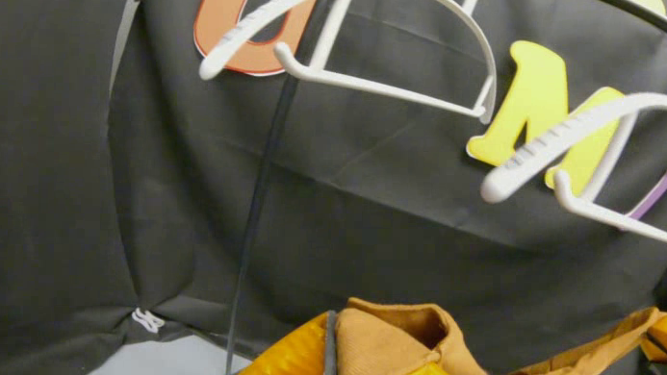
Along the camera's viewing axis, the tan-brown cloth garment at [395, 343] is 99 millimetres out.
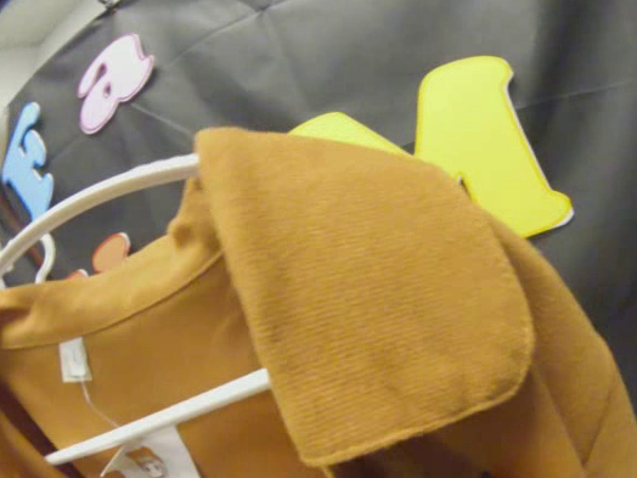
Along the camera's viewing axis, the spot at pixel [244, 110] is 539 millimetres out.
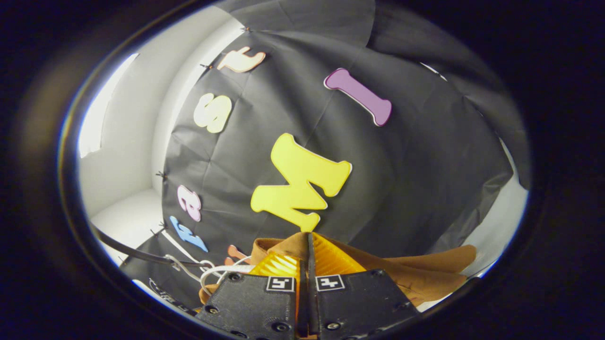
Along the camera's viewing axis, the spot at pixel [382, 159] is 474 millimetres out.
